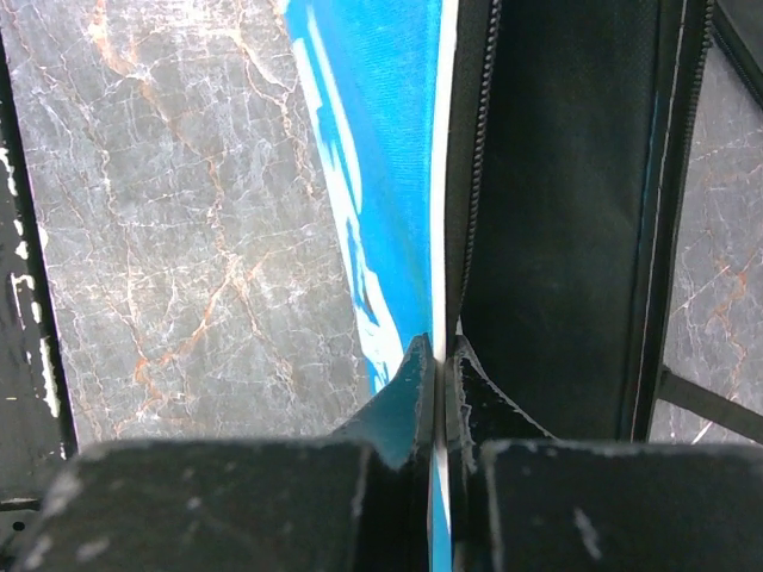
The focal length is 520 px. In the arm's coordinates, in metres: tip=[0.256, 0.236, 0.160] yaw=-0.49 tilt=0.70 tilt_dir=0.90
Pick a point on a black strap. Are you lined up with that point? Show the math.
Black strap: pixel (680, 392)
Going straight down, the gripper lands at: (407, 266)
Error right in the image ≈ 0.176 m
Error up in the image ≈ -0.088 m
Image right, in the arm's axes = (cos(yaw), sin(yaw)) = (cos(-0.49), sin(-0.49)) = (0.882, -0.471)
Image up, in the arm's axes = (-sin(yaw), cos(yaw)) = (0.471, 0.882)
Move = error right × image right + error up × image up = 0.176 × (0.882, -0.471) + (-0.088) × (0.471, 0.882) = (0.114, -0.161) m
Goal = tip + move = (0.256, 0.236) + (0.114, -0.161) = (0.370, 0.075) m
Length of the move = √(0.114² + (-0.161)²) = 0.197 m
Lined up (within 0.02 m)? 0.197 ≥ 0.02, so no
